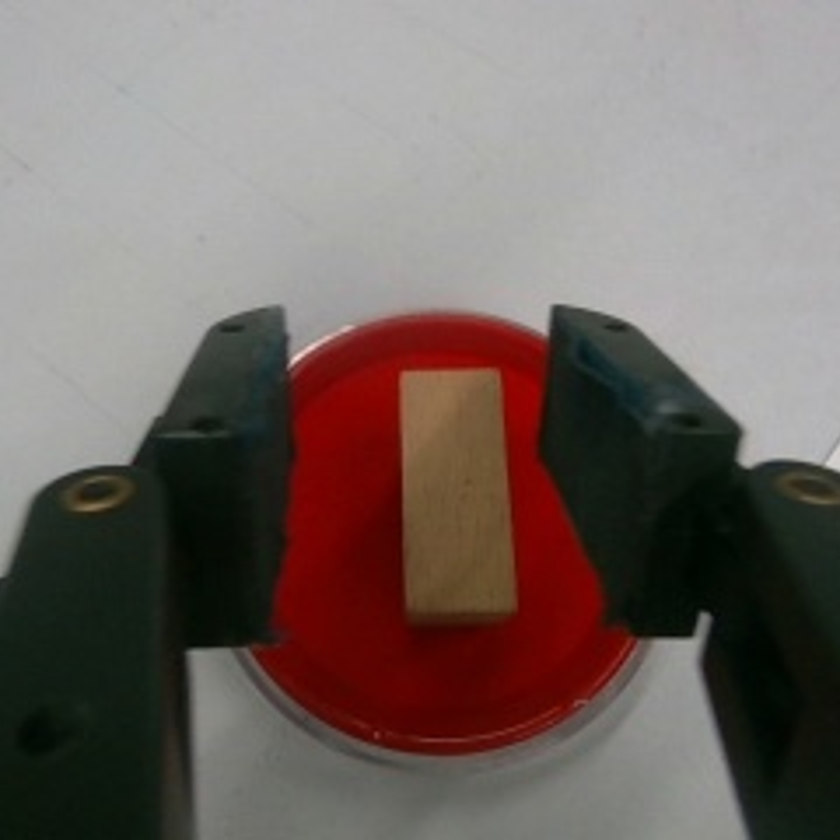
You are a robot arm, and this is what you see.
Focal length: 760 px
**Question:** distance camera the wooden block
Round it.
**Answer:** Along the camera's viewing axis, the wooden block is 4 in out.

